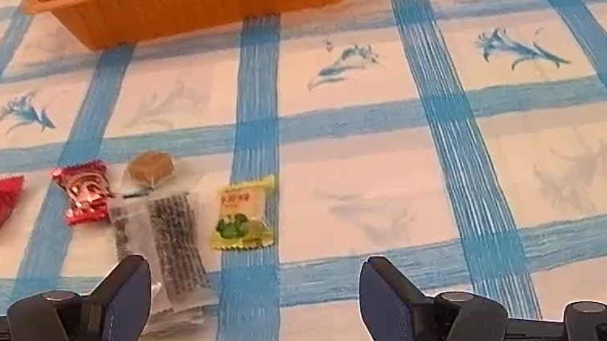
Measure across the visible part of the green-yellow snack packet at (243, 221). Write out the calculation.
Physical span ~ 3.6 cm
Edges: (243, 182), (243, 249)
Apparent span = 249 - 182 = 67 px
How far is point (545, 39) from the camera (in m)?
0.381
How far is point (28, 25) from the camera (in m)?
0.540
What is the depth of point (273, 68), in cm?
41.4
